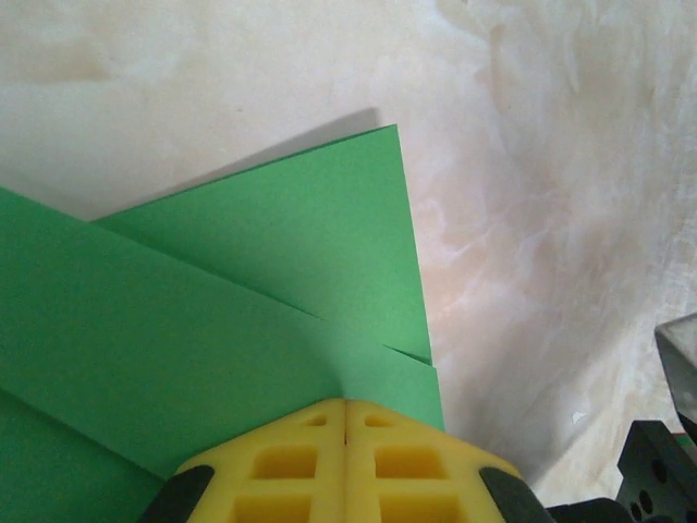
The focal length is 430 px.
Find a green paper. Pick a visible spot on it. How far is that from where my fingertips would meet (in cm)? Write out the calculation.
Where the fingertips would meet: pixel (345, 421), depth ≈ 9.4 cm
Green paper: pixel (156, 356), depth ≈ 6.3 cm
Ahead = object depth - fingertip depth = 6.3 - 9.4 = -3.1 cm
Right of the fingertips ≈ -2.8 cm
Down from the fingertips ≈ -2.1 cm
Total distance = √(ahead² + right² + down²) = √((-3.1)² + (-2.8)² + (-2.1)²) = 4.7 cm
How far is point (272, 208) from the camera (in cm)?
7.4
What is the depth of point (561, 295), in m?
0.164
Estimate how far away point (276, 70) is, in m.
0.073
